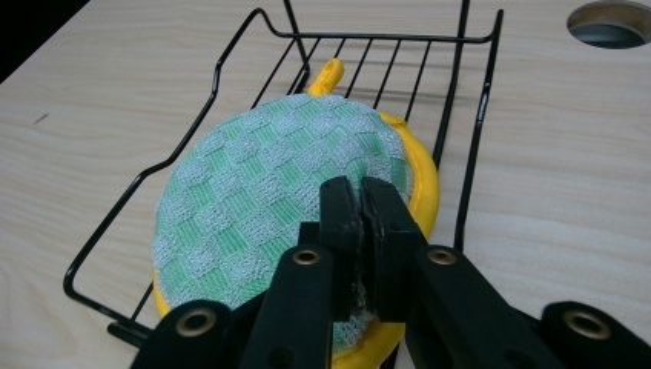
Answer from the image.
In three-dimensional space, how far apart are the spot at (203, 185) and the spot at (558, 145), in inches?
About 7.1 inches, straight-line.

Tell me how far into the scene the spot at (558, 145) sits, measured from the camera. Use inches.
Around 7.0 inches.

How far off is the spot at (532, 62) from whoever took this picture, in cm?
Somewhere near 21.0 centimetres.

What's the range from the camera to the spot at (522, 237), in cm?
I'd estimate 15.6 centimetres.

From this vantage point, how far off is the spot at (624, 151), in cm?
About 16.7 centimetres from the camera.

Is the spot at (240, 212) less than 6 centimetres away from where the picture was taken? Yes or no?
No

